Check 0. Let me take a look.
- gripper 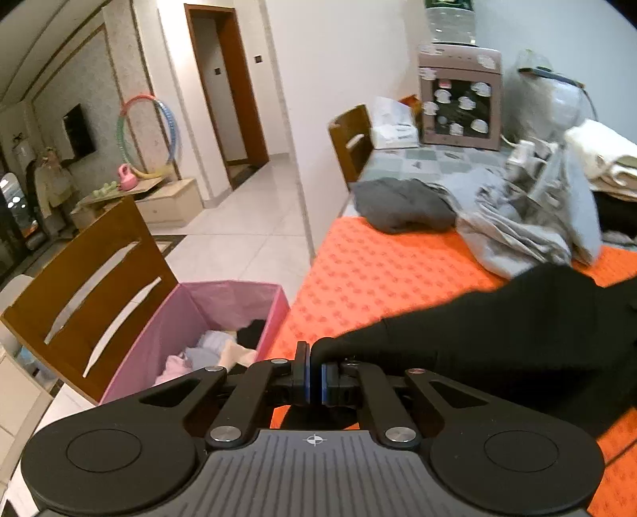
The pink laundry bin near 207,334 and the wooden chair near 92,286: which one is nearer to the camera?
the wooden chair
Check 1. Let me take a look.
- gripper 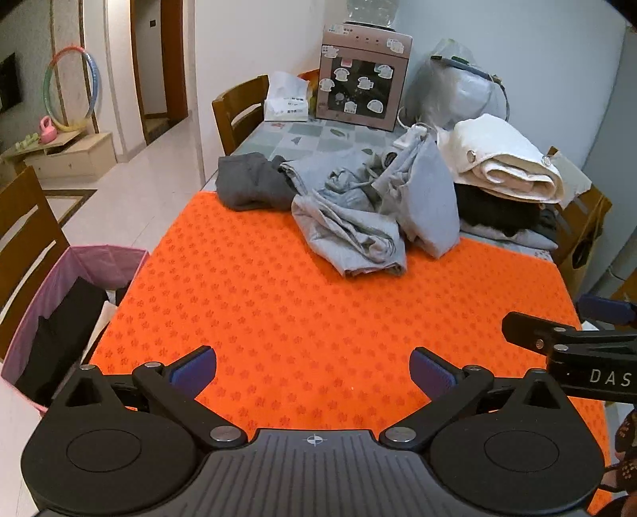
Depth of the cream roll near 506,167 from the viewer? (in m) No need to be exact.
about 0.42 m
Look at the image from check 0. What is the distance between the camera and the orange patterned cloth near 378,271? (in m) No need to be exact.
about 0.42 m
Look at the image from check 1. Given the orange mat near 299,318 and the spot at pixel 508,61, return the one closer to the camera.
the orange mat near 299,318
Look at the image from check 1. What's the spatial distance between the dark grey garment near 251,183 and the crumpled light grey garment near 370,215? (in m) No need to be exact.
about 0.21 m
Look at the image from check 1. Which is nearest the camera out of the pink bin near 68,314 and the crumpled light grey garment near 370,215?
the crumpled light grey garment
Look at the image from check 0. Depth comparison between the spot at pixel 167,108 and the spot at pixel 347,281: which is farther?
the spot at pixel 167,108
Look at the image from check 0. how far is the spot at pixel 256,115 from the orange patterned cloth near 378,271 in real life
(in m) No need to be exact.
about 3.47 m
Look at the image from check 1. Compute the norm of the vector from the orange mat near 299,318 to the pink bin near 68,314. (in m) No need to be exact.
about 0.61 m
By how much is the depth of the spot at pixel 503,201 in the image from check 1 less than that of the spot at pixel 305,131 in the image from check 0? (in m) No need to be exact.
0.73 m
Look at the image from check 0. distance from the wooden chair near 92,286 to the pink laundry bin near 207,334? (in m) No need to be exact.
about 0.32 m
